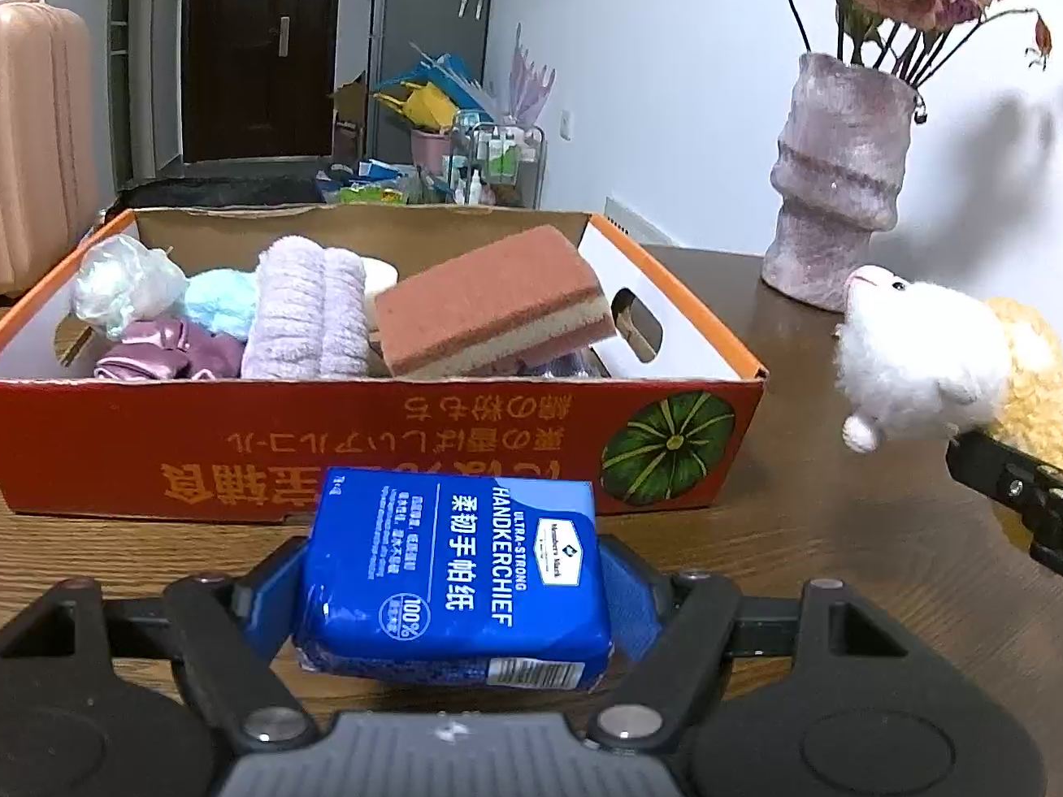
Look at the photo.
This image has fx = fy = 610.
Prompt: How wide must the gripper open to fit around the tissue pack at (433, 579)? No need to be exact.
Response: 0.07 m.

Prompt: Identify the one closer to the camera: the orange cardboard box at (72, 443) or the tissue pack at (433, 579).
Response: The tissue pack.

